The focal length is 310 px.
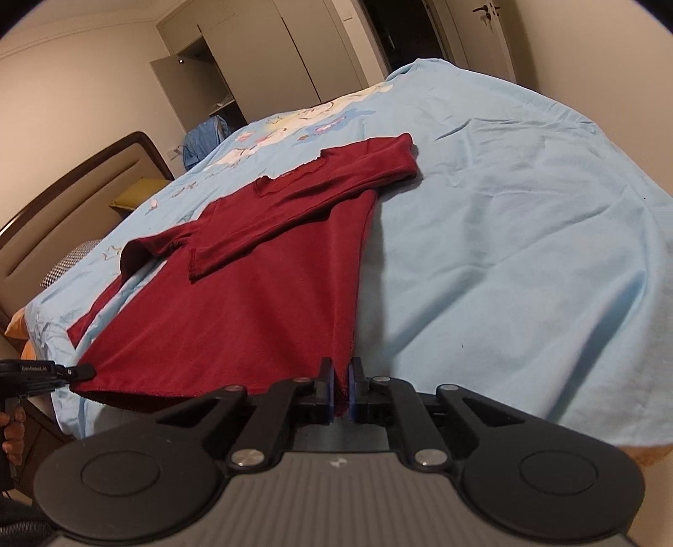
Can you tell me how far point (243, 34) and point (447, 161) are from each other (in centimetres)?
319.0

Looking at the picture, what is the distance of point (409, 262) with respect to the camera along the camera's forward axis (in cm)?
27.8

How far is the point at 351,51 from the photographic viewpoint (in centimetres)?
227.2

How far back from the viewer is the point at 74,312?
0.559m

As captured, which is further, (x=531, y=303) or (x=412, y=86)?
(x=412, y=86)

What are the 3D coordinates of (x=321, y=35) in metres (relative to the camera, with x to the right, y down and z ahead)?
(-0.174, -2.412, 2.181)

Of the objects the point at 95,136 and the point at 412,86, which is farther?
the point at 95,136

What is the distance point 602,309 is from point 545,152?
274mm

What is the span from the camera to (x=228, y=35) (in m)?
2.202

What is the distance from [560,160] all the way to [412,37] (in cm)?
447.1

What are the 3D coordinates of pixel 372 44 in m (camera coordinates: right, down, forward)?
(0.300, -2.302, 2.207)

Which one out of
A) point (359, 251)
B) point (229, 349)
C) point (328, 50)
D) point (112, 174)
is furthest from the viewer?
point (328, 50)

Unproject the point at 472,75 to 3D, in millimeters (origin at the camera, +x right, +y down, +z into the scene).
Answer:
(379, -624, 672)

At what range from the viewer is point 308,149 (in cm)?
74.0

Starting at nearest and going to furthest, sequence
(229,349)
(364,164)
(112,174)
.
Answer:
(229,349), (364,164), (112,174)

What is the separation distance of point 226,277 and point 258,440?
0.307 metres

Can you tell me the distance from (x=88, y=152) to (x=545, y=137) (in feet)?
9.186

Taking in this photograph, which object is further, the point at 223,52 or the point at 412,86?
the point at 223,52

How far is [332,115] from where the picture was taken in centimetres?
106.6

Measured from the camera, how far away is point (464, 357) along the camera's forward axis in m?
0.184

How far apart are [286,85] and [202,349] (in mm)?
3161

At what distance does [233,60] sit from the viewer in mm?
2404

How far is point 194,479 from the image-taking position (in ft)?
0.156
